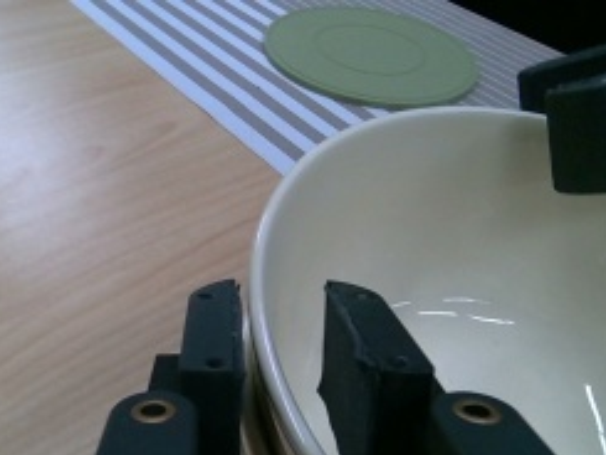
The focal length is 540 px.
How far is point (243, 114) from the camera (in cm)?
33.5
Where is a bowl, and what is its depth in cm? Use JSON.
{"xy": [575, 300], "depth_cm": 14.2}
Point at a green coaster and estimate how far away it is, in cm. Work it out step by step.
Position in the image: (367, 55)
Edge pixels: (264, 42), (475, 72)
Apparent size = √((475 - 264)² + (72 - 42)²) = 213 px
Real size ≈ 15.6 cm
Depth = focal length · real size / apparent size = 540 · 15.6 / 213 = 39.5 cm
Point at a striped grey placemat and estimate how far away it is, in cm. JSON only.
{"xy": [196, 40], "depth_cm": 39.9}
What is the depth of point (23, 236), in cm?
25.4
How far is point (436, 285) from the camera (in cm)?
15.2
